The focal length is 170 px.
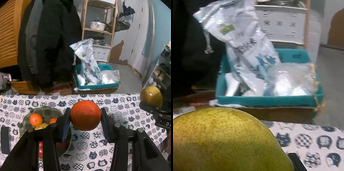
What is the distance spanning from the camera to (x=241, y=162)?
0.08m

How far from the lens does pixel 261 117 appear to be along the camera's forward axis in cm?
56.2

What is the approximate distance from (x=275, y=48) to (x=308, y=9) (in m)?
0.23

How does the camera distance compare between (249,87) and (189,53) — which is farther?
(189,53)

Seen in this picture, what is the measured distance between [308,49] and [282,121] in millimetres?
702

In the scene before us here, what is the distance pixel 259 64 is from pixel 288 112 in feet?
0.60

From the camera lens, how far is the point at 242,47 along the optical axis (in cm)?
53.9

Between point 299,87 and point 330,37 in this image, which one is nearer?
point 299,87

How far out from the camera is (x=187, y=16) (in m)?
0.53

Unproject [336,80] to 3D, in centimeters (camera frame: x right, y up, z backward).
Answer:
(58.5, 5.4, -118.8)

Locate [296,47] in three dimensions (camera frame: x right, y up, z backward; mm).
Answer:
(172, 173, -744)

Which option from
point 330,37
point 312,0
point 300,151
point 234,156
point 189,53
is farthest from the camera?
point 330,37

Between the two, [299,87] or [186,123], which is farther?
[299,87]

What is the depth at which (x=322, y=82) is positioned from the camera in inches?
45.75

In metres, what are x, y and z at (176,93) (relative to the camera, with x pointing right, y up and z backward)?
(-0.451, -0.037, -0.873)

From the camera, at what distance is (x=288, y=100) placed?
20.61 inches

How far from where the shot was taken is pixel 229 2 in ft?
1.65

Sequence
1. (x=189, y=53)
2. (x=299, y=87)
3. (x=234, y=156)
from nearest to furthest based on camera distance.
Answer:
(x=234, y=156), (x=299, y=87), (x=189, y=53)

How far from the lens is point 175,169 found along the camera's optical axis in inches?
3.15

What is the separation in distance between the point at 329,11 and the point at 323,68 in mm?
548

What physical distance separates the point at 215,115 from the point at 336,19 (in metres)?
1.63

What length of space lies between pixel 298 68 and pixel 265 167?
477 millimetres

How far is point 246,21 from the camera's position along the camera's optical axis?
1.883 ft
